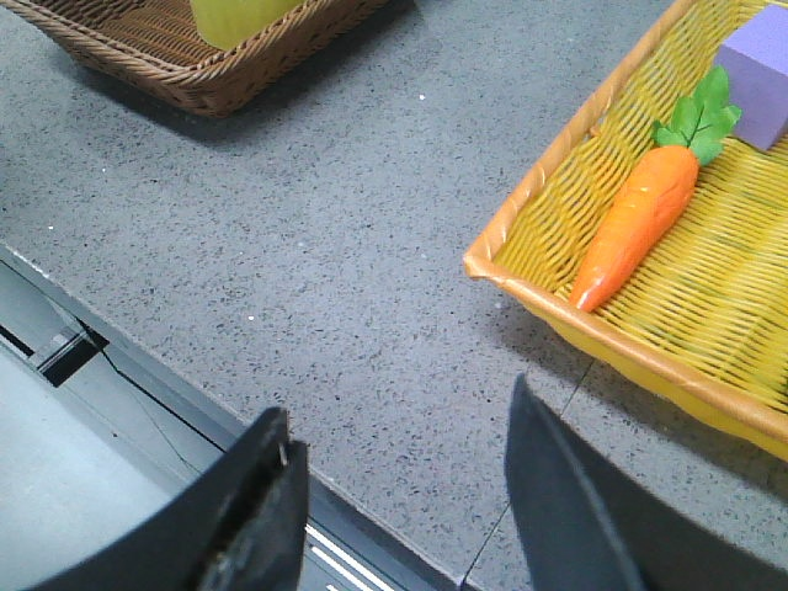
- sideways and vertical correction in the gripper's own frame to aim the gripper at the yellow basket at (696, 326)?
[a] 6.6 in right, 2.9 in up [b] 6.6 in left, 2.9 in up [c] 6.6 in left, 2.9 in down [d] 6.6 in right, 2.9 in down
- [d] 6.6 in right, 2.9 in down
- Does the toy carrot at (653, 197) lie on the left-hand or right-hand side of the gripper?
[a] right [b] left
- [a] right
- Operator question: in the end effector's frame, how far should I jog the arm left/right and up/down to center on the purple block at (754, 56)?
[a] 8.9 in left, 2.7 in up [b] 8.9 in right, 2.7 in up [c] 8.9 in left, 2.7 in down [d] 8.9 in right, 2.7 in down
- [b] 8.9 in right, 2.7 in up
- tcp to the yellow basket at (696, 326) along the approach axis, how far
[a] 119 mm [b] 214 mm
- [b] 214 mm
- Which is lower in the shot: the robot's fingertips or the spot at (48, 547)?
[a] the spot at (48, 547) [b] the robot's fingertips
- [a] the spot at (48, 547)
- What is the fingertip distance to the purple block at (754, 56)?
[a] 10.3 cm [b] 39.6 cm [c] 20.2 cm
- [b] 39.6 cm
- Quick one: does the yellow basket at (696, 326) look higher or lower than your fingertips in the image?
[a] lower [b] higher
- [b] higher
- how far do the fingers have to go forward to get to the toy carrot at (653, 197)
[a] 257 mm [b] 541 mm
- [a] 257 mm
